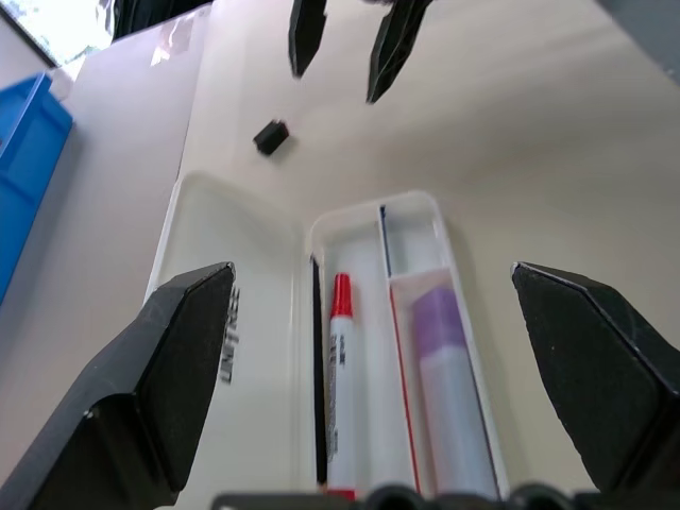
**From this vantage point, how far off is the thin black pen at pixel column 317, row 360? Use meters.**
0.235

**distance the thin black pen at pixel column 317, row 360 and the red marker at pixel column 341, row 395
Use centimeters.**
2.5

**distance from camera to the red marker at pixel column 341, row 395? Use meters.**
0.220

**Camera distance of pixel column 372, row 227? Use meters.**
0.280

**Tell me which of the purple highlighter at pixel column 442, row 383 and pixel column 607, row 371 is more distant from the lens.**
purple highlighter at pixel column 442, row 383

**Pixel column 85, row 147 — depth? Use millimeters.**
497

